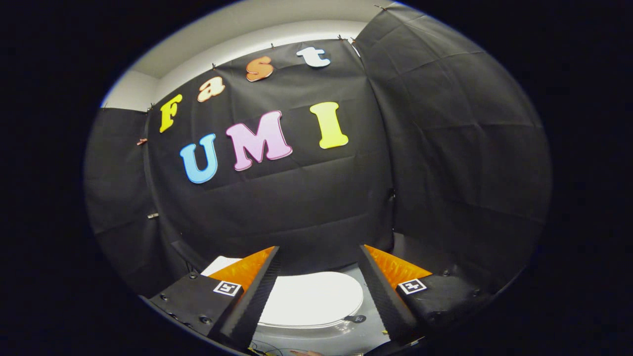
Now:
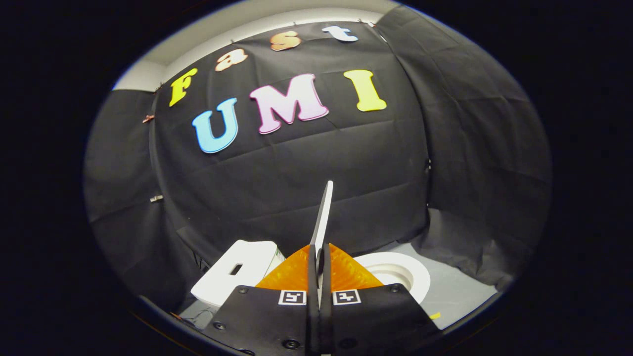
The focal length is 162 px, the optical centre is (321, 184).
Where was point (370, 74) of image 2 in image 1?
[335, 106]
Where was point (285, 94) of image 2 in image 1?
[255, 133]
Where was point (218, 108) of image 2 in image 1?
[201, 142]
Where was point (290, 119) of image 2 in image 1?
[259, 158]
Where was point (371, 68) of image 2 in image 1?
[339, 99]
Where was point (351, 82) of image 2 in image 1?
[316, 118]
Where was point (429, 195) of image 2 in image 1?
[394, 220]
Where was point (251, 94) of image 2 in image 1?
[227, 131]
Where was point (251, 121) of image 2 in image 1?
[228, 157]
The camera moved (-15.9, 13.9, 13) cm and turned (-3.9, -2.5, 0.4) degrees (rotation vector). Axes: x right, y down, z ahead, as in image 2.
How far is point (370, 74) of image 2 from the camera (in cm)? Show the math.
In image 1: (335, 106)
Lens distortion: too large to triangulate
Depth ≈ 67.7 cm
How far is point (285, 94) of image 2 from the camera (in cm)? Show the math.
In image 1: (255, 133)
Lens distortion: too large to triangulate
Depth ≈ 70.9 cm
